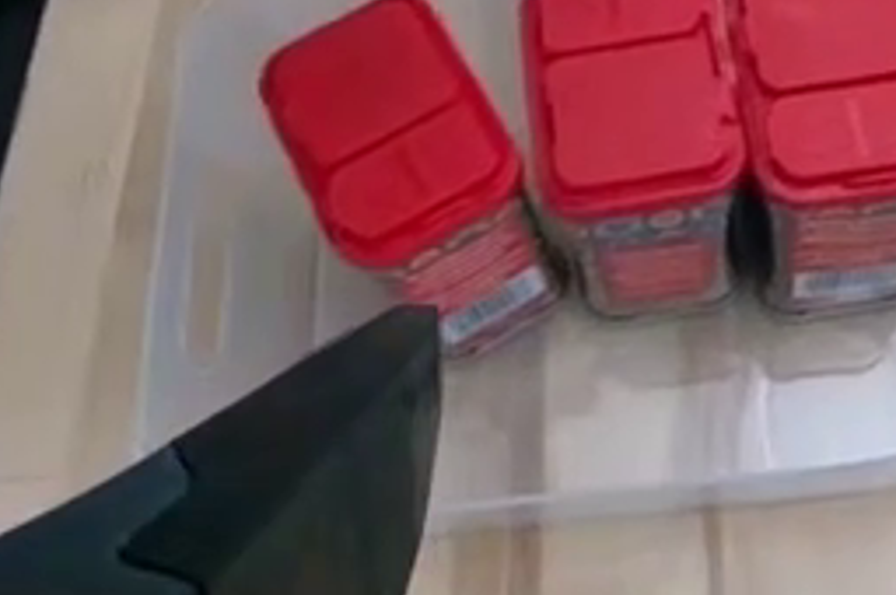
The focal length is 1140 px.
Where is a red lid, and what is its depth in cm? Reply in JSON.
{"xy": [376, 99], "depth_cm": 26.6}
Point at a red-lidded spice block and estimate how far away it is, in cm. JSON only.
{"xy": [859, 141], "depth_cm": 24.8}
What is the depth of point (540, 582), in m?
0.298
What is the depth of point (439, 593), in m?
0.299
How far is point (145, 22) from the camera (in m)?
0.397
